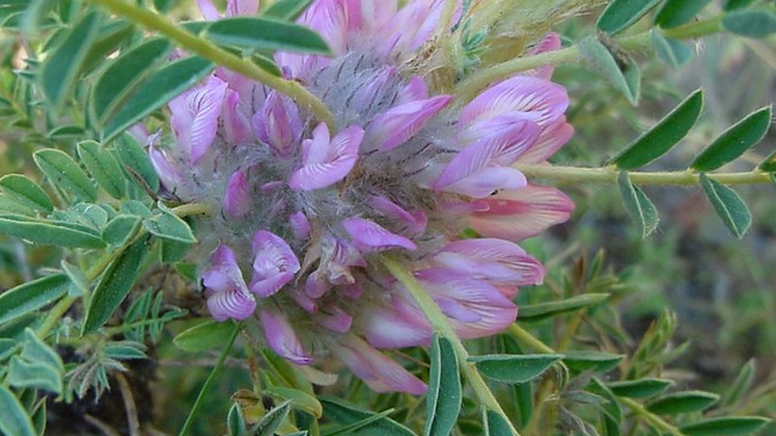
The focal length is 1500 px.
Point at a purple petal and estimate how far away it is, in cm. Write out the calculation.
Position in the image: (491, 261)
Endpoints: (435, 253), (545, 271)
Apparent size = √((545 − 435)² + (271 − 253)²) = 111 px
Actual size ≈ 1.6 cm
Depth = focal length × actual size / apparent size = 1500 × 1.6 / 111 = 21.6 cm
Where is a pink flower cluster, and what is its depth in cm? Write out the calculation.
Position in the image: (361, 181)
Endpoints: (200, 85), (540, 281)
Apparent size = √((540 − 200)² + (281 − 85)²) = 392 px
Actual size ≈ 5.7 cm
Depth = focal length × actual size / apparent size = 1500 × 5.7 / 392 = 21.8 cm
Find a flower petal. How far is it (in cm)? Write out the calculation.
Position in the image: (376, 367)
Endpoints: (331, 340), (422, 393)
Apparent size = √((422 − 331)² + (393 − 340)²) = 105 px
Actual size ≈ 1.6 cm
Depth = focal length × actual size / apparent size = 1500 × 1.6 / 105 = 22.9 cm
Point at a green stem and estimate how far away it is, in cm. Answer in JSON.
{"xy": [193, 43], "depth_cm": 18.0}
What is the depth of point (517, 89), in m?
0.21
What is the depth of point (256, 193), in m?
0.22
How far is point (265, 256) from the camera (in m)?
0.21
